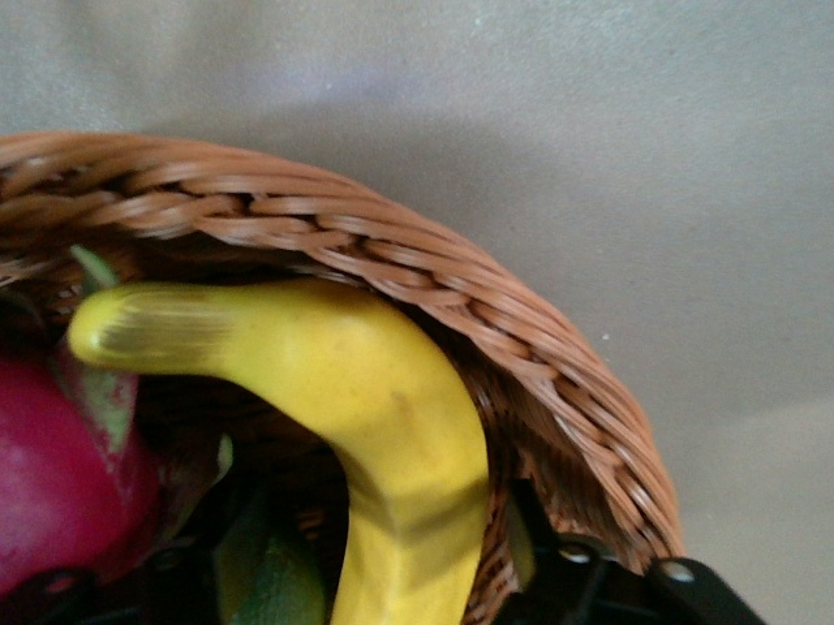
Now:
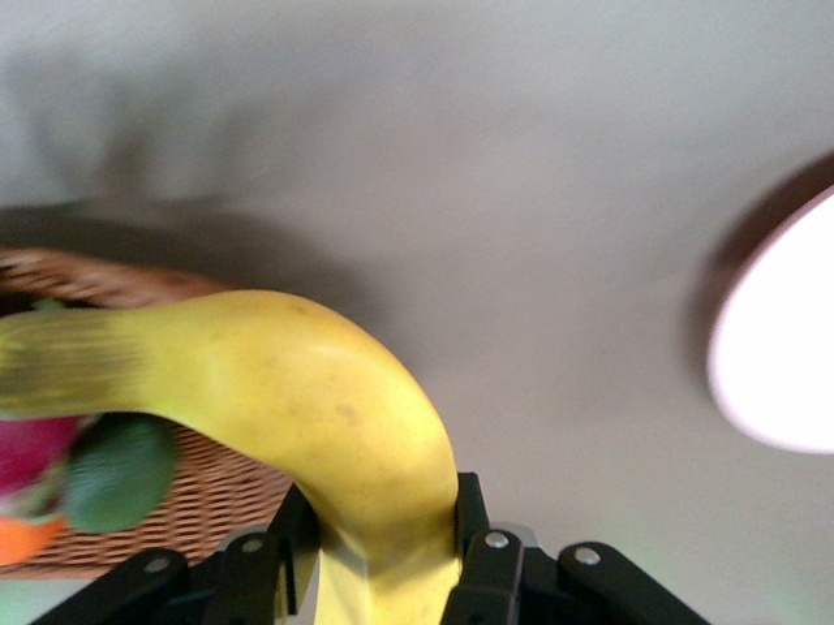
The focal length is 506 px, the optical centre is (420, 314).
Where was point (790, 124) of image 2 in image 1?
out of view
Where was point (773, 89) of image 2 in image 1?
out of view
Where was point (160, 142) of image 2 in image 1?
out of view
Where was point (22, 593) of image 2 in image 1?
out of view
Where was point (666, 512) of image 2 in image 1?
out of view
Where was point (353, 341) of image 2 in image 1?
moved
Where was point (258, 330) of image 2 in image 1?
moved
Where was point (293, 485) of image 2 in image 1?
on the gripper
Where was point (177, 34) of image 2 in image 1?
out of view
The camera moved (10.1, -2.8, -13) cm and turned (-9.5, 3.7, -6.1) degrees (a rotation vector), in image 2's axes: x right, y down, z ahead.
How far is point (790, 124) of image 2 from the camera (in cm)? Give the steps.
In image 1: out of view, so can't triangulate
Depth ≈ 22.9 cm
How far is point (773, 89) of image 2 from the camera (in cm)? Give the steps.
In image 1: out of view, so can't triangulate
Depth ≈ 22.1 cm
